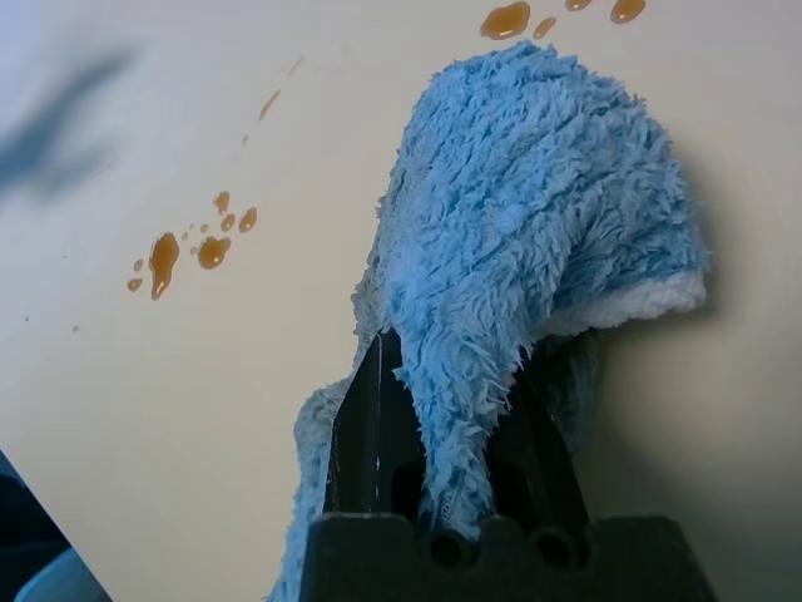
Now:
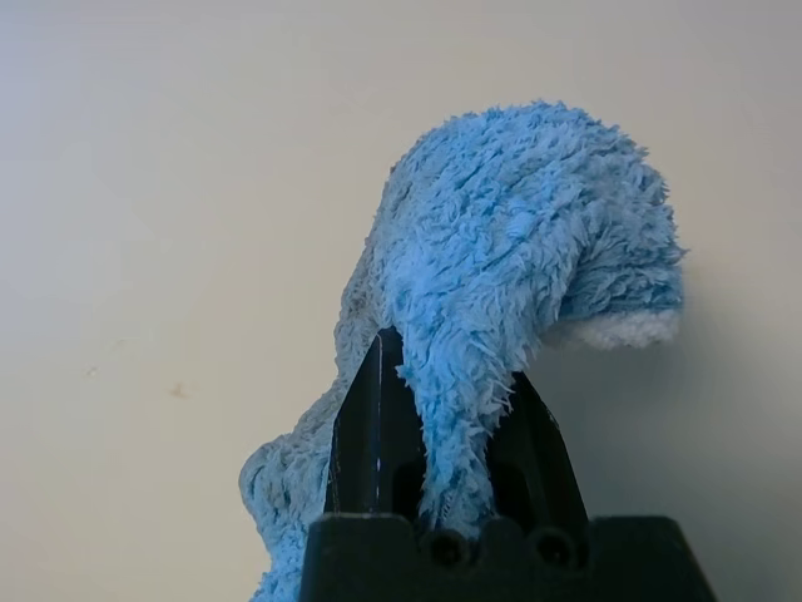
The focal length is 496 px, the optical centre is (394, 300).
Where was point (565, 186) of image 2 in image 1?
moved
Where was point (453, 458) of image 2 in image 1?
moved
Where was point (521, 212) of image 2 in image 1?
moved
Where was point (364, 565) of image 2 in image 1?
on the gripper
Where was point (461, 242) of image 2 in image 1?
moved
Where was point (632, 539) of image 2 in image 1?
on the gripper
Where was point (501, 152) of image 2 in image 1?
moved
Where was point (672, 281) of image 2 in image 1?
moved
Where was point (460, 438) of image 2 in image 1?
moved
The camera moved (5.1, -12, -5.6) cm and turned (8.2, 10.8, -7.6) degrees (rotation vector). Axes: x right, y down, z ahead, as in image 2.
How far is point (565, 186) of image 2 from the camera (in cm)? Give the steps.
Match in image 1: it moved, so can't triangulate
Depth by eye: about 9.2 cm
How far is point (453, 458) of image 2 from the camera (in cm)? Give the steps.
Match in image 1: it moved, so can't triangulate
Depth by eye: about 7.5 cm
